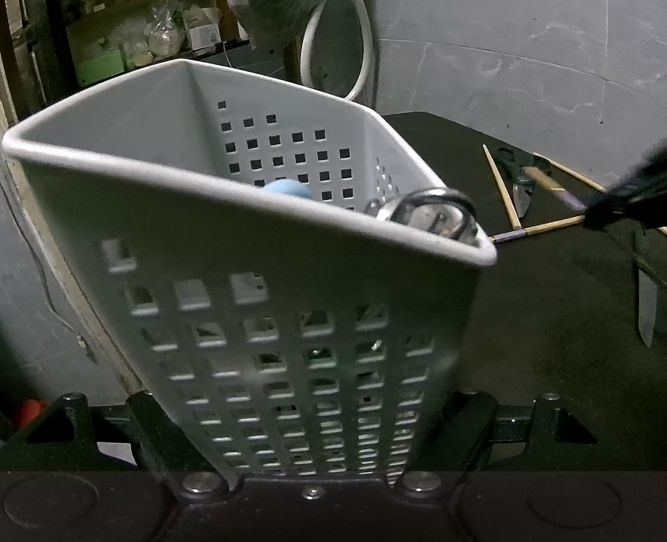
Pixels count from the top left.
which farther the surface at (317, 40) or the bench at (547, 339): surface at (317, 40)
which farther the surface at (235, 76) or the surface at (476, 164): surface at (476, 164)
which farther the chopstick at (502, 188) or the surface at (579, 296): chopstick at (502, 188)
which farther the surface at (518, 29) or the surface at (406, 17): surface at (406, 17)
sensor-to-surface at (350, 157) distance (millimeters): 125
